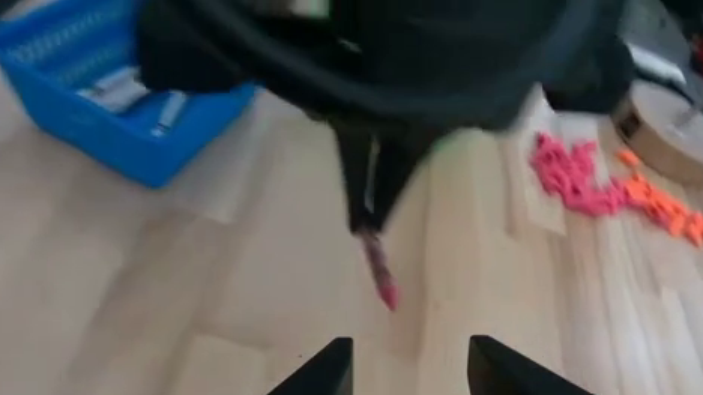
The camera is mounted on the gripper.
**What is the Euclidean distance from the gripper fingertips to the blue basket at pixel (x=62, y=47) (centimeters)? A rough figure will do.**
32 centimeters

